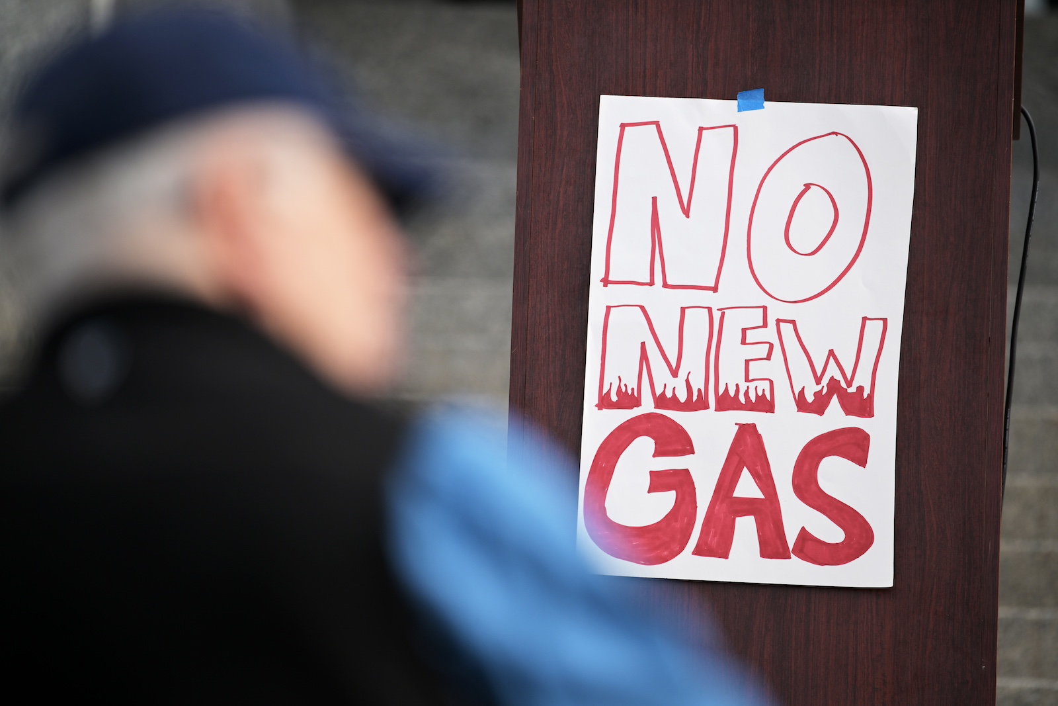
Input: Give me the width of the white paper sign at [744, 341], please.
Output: 0.35 m.
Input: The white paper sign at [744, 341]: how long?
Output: 0.54 m.
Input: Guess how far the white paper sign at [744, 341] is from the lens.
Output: 1.73 m.
